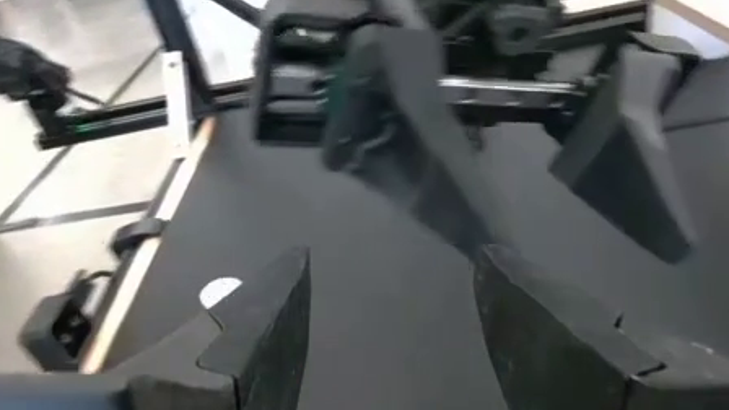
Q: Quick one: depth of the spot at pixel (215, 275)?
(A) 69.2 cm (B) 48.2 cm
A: B
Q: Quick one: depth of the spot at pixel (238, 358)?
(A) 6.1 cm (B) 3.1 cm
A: A
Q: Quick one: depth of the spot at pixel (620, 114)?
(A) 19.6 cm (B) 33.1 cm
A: A
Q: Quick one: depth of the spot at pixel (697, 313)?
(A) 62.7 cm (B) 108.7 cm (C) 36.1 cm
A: C
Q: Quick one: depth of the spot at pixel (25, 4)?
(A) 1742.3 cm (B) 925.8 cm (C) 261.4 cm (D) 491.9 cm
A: D
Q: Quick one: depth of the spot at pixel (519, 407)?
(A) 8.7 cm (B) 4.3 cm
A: A
